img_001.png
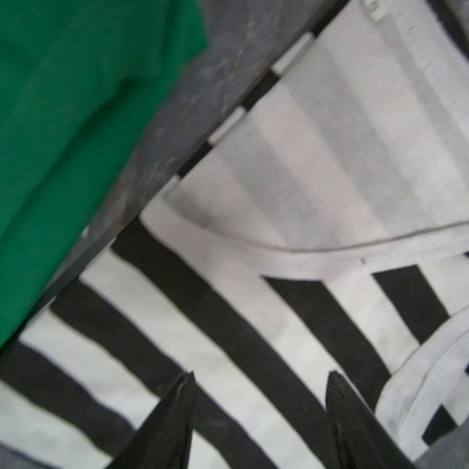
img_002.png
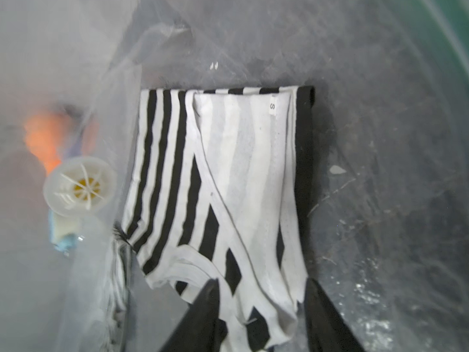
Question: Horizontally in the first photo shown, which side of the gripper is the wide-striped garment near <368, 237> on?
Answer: right

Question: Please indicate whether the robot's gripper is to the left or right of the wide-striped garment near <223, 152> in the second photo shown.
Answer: right

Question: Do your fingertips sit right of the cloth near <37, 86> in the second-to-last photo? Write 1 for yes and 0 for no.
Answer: 1

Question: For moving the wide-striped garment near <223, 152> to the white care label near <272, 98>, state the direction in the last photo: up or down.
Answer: up

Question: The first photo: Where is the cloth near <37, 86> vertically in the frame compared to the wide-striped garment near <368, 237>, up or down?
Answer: up

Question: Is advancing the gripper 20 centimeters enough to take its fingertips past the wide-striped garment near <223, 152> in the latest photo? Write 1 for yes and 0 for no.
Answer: 1

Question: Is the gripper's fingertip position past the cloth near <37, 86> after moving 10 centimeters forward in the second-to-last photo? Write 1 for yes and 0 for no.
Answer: 1

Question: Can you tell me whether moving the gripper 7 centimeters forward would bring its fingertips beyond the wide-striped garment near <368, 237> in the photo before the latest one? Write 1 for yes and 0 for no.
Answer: 1

